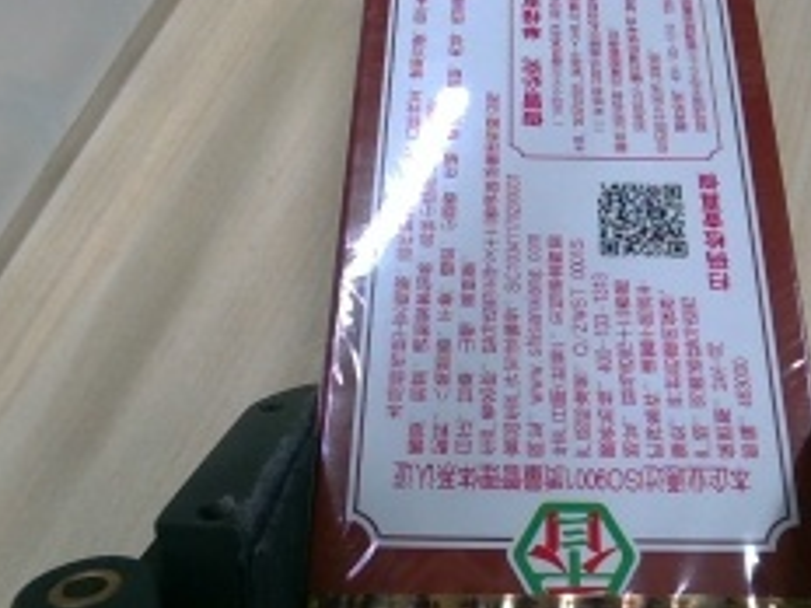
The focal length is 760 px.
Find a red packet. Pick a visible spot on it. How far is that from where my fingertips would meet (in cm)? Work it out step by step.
Where the fingertips would meet: pixel (554, 442), depth ~ 11.4 cm
Red packet: pixel (575, 504), depth ~ 7.6 cm
Forward = object depth - fingertip depth = 7.6 - 11.4 = -3.8 cm
Right of the fingertips ~ -0.1 cm
Down from the fingertips ~ 0.4 cm
Straight-line distance = sqrt(forward**2 + right**2 + down**2) = sqrt((-3.8)**2 + (-0.1)**2 + 0.4**2) = 3.8 cm
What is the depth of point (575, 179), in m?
0.090
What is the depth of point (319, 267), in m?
0.125
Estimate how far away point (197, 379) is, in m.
0.117
